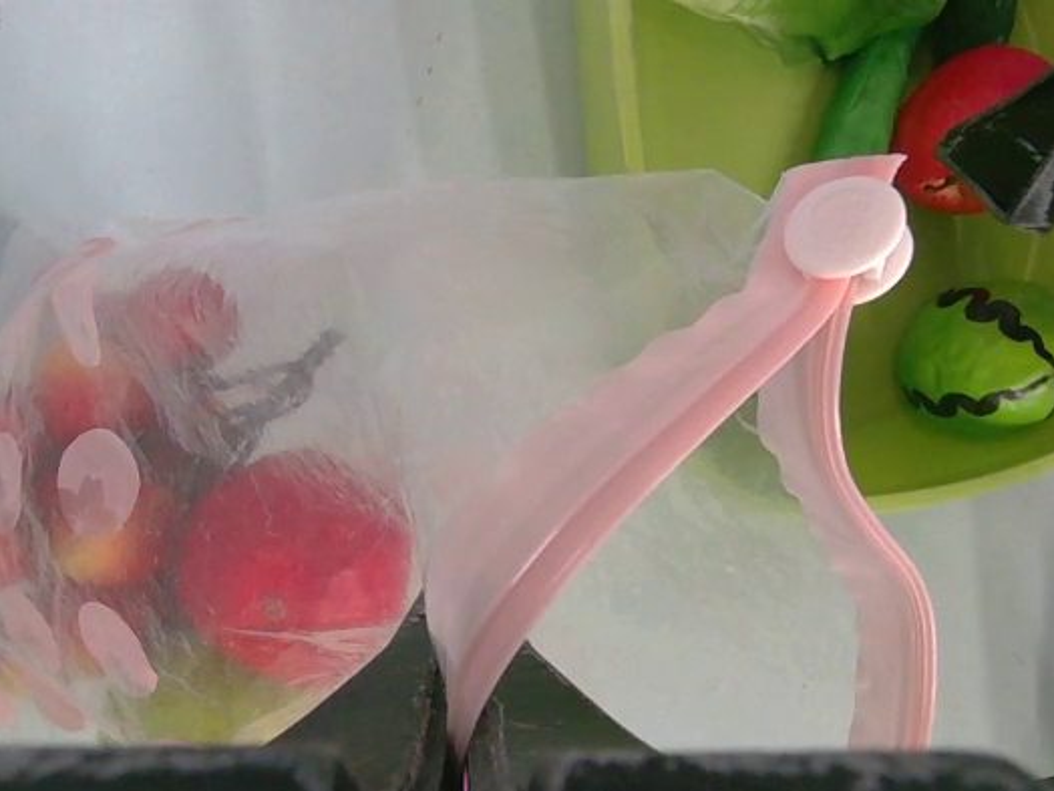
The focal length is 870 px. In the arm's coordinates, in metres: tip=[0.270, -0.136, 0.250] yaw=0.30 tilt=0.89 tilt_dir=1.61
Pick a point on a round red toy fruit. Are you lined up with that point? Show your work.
Round red toy fruit: pixel (994, 71)
Where the gripper would land if lowered vertically: (297, 515)
Error right in the image ≈ 0.328 m
Error up in the image ≈ 0.214 m
Image right, in the arm's axes = (cos(yaw), sin(yaw)) = (cos(0.30), sin(0.30)) = (0.955, 0.296)
Image up, in the arm's axes = (-sin(yaw), cos(yaw)) = (-0.296, 0.955)
Move = error right * image right + error up * image up = 0.328 * (0.955, 0.296) + 0.214 * (-0.296, 0.955) = (0.250, 0.301) m
Goal = tip + move = (0.270, -0.136) + (0.250, 0.301) = (0.520, 0.165) m
Length of the move = sqrt(0.250^2 + 0.301^2) = 0.391 m
Lined up (within 0.02 m)? 0.391 >= 0.02, so no
